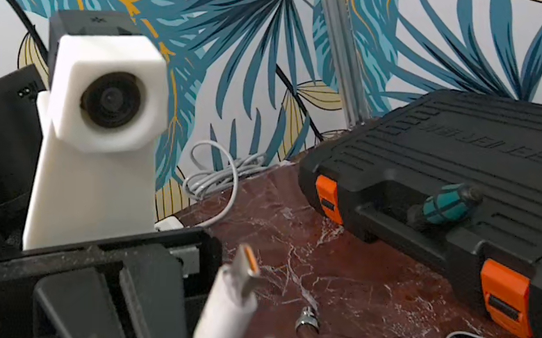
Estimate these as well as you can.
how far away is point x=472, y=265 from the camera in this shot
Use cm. I'd estimate 46.2 centimeters.
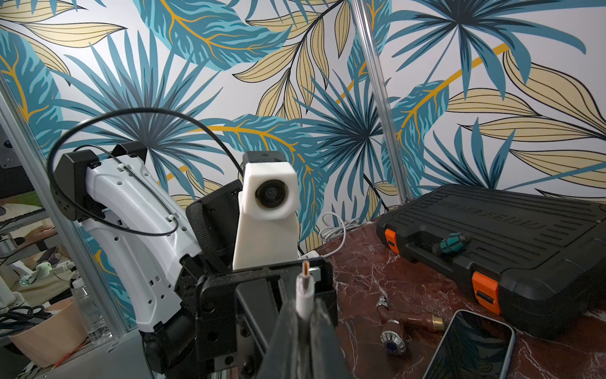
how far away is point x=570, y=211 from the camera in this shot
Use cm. I'd estimate 40.4 centimeters.
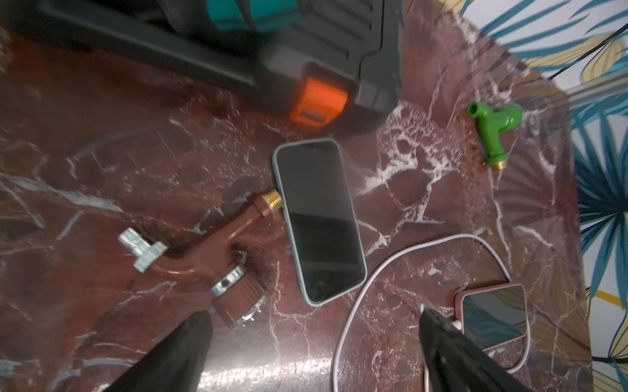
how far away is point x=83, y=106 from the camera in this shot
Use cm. I'd estimate 16.4 centimeters.
